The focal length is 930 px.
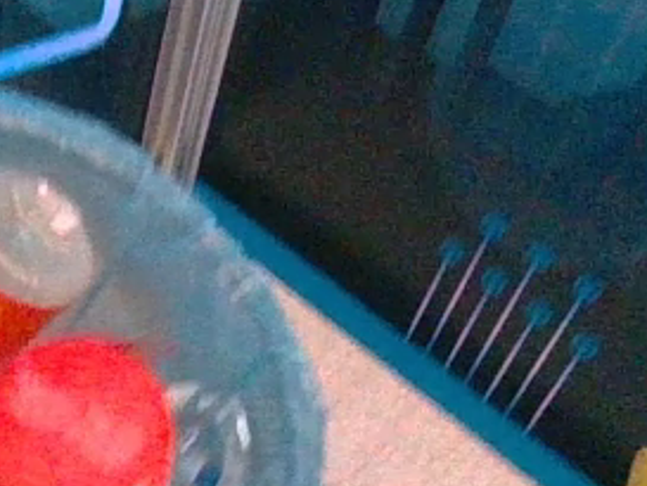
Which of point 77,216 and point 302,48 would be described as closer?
point 77,216

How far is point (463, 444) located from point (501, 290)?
0.363ft

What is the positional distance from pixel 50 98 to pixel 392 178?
25.4 cm

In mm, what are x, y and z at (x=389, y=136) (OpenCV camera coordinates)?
(47, -77, 664)

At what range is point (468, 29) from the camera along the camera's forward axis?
58.9cm

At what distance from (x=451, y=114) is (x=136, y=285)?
1.126 ft

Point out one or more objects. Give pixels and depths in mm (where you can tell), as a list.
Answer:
- bin (287, 394): 287 mm
- red-capped bottle (67, 446)

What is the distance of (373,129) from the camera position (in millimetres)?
670

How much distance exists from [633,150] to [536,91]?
0.225 feet

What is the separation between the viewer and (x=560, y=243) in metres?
0.616

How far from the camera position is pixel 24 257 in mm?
317

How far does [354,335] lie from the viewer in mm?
725

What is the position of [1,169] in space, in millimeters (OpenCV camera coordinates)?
(-122, -28, 341)

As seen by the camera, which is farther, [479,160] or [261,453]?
[479,160]

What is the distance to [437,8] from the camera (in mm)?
595

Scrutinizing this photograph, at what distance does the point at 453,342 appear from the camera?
2.323ft

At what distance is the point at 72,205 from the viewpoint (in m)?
0.344

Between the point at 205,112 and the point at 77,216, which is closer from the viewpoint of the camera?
the point at 77,216
